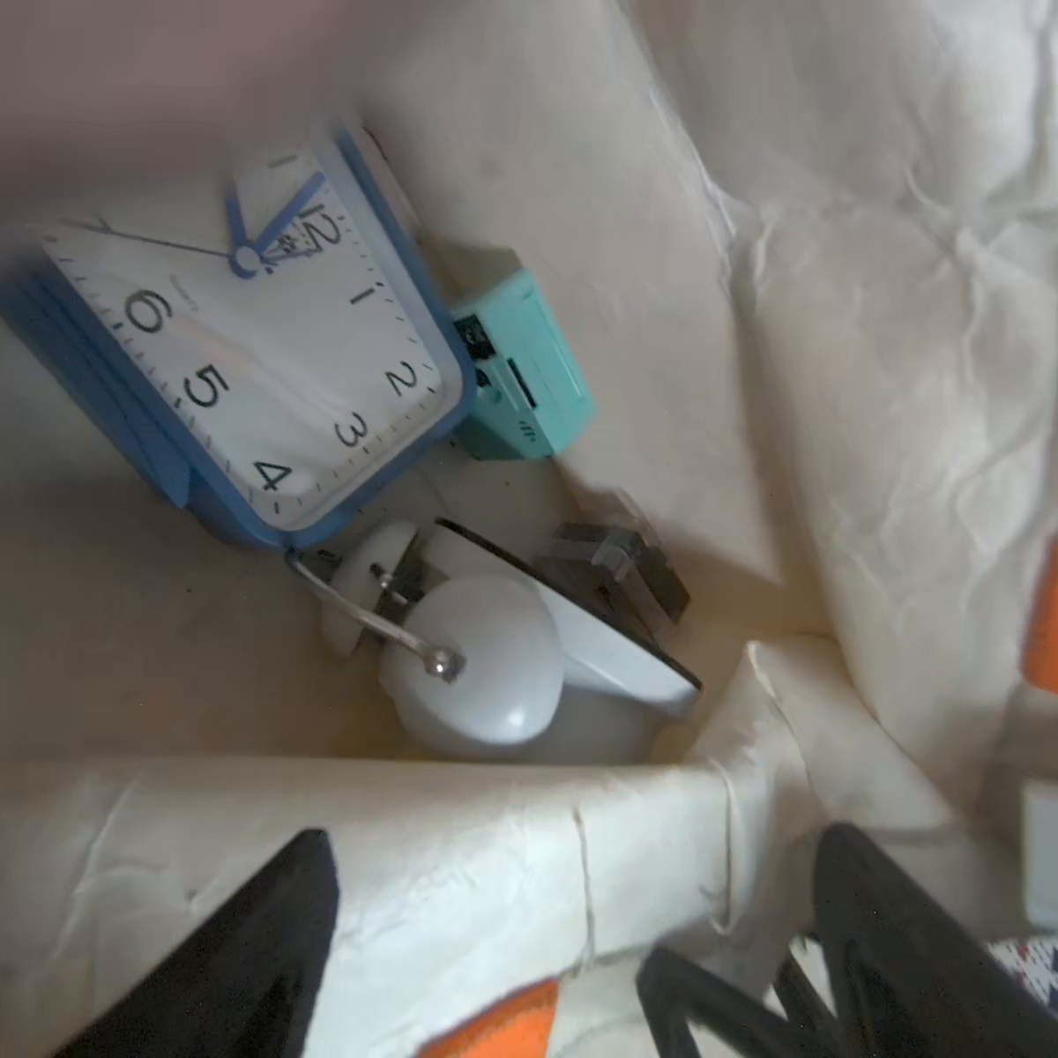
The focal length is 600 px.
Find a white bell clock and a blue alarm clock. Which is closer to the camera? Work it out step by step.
White bell clock: at (488, 677), depth ~ 15.3 cm
Blue alarm clock: at (267, 367), depth ~ 18.5 cm
Compare the depths: 15.3 < 18.5
Closer to the camera: white bell clock
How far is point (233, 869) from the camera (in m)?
0.113
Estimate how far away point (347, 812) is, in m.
0.126
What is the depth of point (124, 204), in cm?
16.1
